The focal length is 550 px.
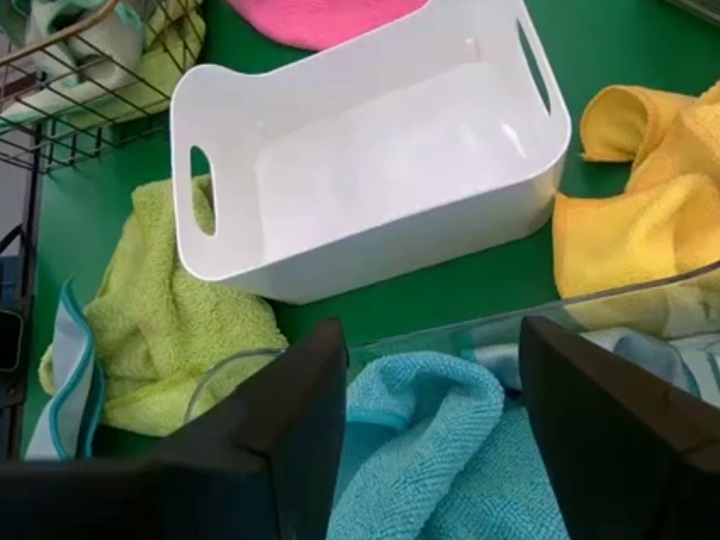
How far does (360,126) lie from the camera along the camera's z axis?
1.179 ft

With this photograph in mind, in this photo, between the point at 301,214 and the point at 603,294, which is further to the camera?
the point at 301,214

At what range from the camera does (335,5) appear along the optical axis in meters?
0.385

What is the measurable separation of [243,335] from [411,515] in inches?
6.37

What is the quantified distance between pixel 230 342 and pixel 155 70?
0.223m

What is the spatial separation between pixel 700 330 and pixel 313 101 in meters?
0.257

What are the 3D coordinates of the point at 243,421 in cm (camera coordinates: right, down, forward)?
(-1.4, 1.8, 6.8)

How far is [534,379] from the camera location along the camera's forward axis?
3.80 inches

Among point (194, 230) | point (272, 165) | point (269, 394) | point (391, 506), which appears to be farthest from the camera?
point (272, 165)

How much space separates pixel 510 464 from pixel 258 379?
0.151 meters

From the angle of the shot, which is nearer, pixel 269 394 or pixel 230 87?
pixel 269 394

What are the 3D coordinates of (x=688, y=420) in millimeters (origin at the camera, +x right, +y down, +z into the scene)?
(39, 18, 64)

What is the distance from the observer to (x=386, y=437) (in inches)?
8.79

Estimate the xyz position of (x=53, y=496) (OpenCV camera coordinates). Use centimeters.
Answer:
(-2.0, 1.5, 3.6)

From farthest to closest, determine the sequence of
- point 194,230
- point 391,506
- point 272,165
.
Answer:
1. point 272,165
2. point 194,230
3. point 391,506

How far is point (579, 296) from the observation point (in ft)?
0.744

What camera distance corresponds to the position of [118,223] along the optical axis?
42.0cm

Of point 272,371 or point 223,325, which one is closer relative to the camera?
point 272,371

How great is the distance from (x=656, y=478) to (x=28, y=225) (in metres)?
0.498

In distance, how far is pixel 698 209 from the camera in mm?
231

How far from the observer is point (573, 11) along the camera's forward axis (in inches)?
13.42

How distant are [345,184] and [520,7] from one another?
0.144 m

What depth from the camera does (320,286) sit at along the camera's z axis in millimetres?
312
